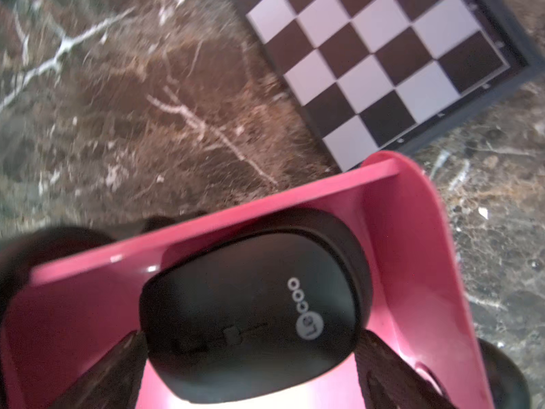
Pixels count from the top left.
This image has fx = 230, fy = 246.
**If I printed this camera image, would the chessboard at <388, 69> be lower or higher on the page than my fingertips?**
In the camera image, the chessboard at <388, 69> appears higher than the fingertips.

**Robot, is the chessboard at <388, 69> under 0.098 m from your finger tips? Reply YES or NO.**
NO

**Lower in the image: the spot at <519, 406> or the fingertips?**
In the image, the spot at <519, 406> appears lower than the fingertips.

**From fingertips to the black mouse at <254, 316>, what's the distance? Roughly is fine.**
Something like 0.02 m.

